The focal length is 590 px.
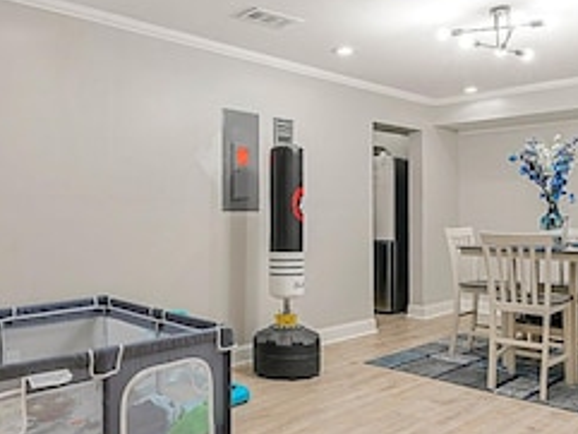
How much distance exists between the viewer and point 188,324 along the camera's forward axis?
3034mm

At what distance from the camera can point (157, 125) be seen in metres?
4.09

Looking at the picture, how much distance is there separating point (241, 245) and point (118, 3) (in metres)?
1.99

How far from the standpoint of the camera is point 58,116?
356 cm

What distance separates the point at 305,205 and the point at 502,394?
2.19 metres

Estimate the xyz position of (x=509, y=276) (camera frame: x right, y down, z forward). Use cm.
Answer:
(152, 41, 418)

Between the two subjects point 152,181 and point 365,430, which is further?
point 152,181

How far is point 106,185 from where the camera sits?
3806 millimetres

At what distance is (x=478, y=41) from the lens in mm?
4376

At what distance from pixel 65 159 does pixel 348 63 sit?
102 inches

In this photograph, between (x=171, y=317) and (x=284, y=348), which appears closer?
(x=171, y=317)

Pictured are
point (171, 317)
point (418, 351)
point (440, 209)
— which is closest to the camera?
point (171, 317)

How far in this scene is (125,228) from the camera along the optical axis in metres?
3.91

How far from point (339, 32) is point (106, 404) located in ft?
9.76

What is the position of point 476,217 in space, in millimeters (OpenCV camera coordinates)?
(2179, -8, 7071)

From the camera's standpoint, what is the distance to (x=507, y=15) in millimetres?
3878

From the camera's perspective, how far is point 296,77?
5127 millimetres

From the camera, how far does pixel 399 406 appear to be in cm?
369

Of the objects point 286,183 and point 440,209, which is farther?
point 440,209

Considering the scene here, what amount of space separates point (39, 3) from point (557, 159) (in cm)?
371

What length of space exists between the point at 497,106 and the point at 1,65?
4.82 m

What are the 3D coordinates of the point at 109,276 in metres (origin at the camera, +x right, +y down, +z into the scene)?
(-1.18, 0.39, 3.82)

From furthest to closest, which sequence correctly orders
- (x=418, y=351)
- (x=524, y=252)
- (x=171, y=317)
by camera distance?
(x=418, y=351) > (x=524, y=252) > (x=171, y=317)
